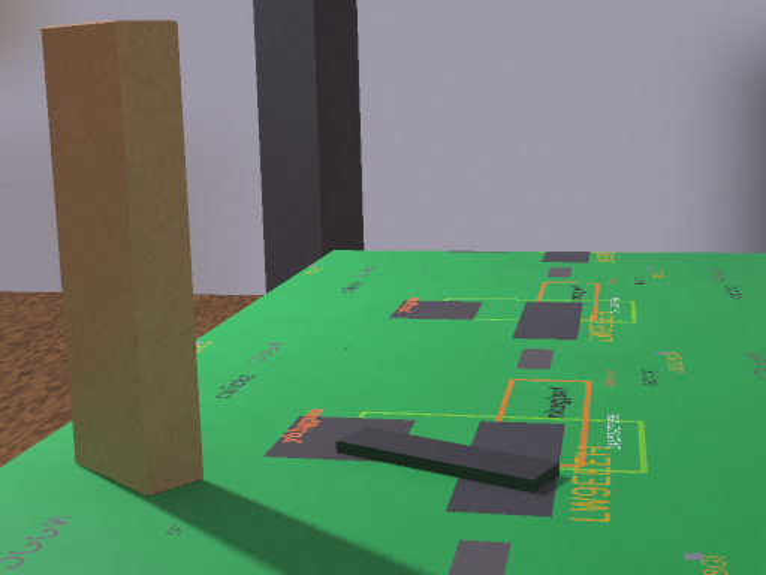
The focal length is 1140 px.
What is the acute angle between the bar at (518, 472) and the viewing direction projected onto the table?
Approximately 55°
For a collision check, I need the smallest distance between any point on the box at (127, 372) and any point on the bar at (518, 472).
Approximately 70 mm
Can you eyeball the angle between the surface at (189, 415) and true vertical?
Approximately 0°
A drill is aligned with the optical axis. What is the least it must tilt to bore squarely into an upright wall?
Approximately 11°
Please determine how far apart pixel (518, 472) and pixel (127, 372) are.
Approximately 183 mm
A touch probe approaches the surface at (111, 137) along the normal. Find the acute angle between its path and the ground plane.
Approximately 0°
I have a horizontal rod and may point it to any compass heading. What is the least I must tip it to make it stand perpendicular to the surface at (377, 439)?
Approximately 90°
